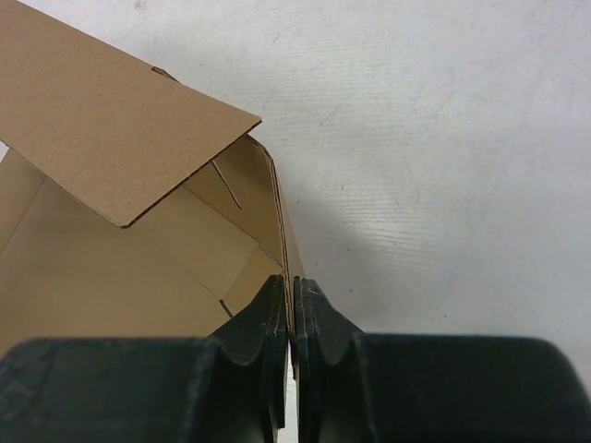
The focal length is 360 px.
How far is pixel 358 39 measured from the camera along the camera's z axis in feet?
1.02

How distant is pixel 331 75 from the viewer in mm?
314

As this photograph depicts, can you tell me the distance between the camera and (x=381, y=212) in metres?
0.28

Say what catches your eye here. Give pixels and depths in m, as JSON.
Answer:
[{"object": "box floor", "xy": [92, 278], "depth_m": 0.302}]

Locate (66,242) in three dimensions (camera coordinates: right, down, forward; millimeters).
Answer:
(-194, 19, 309)

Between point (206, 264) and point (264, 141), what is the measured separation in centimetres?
11.9

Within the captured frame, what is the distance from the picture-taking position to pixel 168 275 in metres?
0.30

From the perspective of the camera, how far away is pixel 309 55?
1.062ft

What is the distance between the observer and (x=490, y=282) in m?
0.25

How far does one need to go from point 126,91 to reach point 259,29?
265 mm

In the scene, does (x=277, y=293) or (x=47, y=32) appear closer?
(x=277, y=293)

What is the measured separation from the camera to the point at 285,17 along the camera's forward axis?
339 mm

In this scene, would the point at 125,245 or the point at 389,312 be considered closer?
the point at 389,312

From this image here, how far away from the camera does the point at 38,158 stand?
10.8cm

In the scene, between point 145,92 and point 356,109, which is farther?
point 356,109

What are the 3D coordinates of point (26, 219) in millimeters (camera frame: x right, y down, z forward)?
(-232, -1, 312)

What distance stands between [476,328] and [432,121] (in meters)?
0.15

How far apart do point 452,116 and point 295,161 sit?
12.7cm
